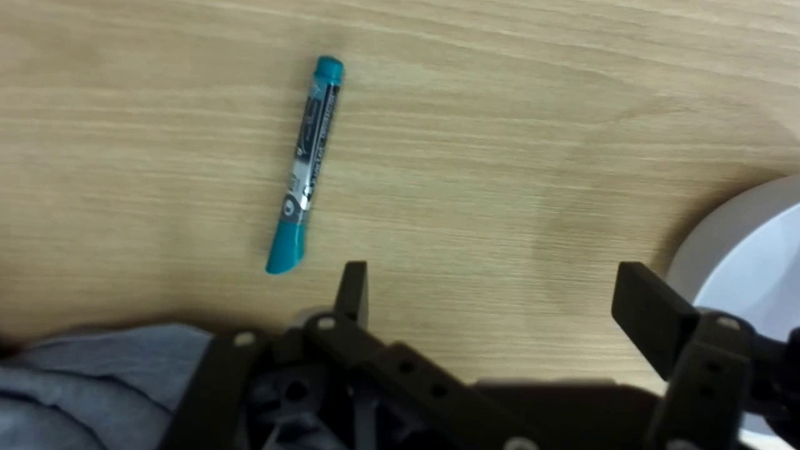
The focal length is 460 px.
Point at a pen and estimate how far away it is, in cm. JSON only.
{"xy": [306, 162], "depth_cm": 26.1}
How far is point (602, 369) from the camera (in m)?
0.344
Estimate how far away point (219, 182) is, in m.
0.278
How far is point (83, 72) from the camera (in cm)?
25.2
